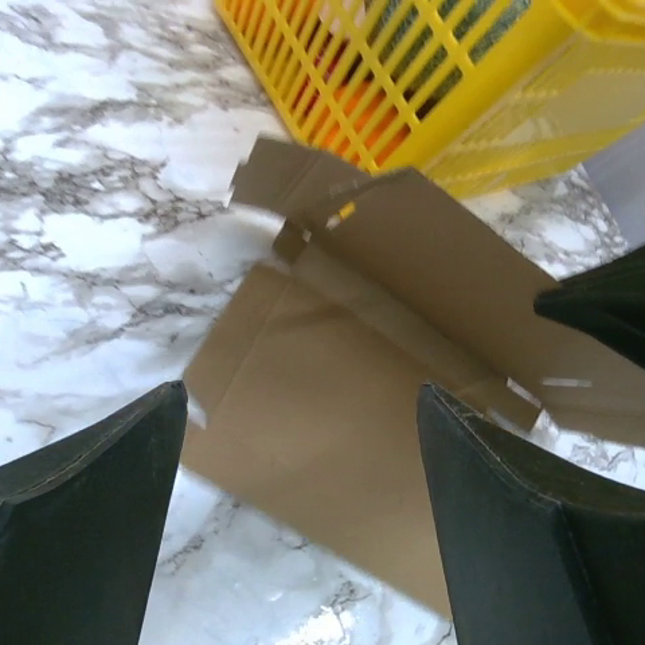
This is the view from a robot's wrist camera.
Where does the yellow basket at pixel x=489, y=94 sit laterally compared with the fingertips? right: 9.9 centimeters
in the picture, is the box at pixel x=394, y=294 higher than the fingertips yes
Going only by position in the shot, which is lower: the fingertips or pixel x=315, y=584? pixel x=315, y=584
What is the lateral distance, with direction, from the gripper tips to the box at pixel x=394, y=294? right: 5.9 centimeters
